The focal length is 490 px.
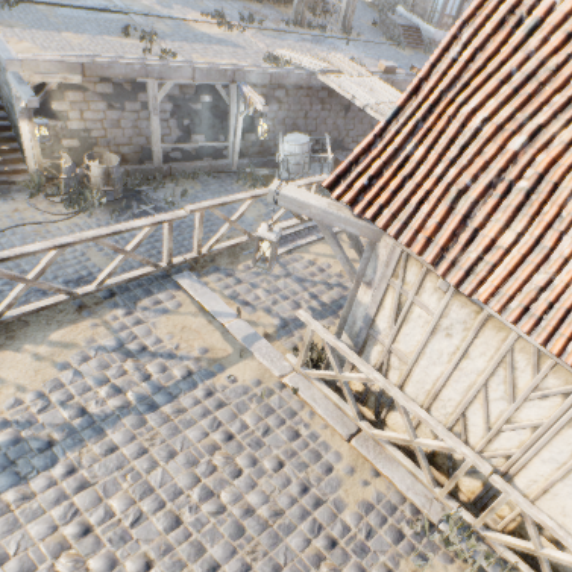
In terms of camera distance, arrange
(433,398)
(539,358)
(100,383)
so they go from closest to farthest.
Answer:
(539,358) < (433,398) < (100,383)

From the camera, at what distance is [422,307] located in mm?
5855

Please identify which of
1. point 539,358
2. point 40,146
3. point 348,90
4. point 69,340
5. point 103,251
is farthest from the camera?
point 348,90

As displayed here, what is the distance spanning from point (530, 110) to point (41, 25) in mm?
15651

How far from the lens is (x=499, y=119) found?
18.7 feet

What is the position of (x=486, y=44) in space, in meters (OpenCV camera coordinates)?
(2.46, -2.87, 6.11)

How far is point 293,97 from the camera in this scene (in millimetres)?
19595

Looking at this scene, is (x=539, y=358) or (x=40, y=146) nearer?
(x=539, y=358)

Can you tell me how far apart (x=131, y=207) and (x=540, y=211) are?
1342 centimetres

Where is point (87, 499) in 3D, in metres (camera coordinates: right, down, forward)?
(-2.27, 2.50, 5.68)

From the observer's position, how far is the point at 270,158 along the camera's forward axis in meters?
20.1

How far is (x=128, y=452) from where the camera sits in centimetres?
623

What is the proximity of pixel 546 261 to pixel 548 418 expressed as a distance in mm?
1761

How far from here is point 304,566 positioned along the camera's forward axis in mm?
5376

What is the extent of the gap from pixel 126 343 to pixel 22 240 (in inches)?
317

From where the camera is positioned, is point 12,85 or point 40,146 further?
point 40,146

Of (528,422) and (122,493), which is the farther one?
(122,493)

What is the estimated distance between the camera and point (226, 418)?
271 inches

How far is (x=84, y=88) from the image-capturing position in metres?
15.8

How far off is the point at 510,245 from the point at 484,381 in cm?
162

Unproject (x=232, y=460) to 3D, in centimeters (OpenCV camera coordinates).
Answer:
(-69, 235, 636)

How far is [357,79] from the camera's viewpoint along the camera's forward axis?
19.3 meters

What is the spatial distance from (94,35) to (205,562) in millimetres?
16426
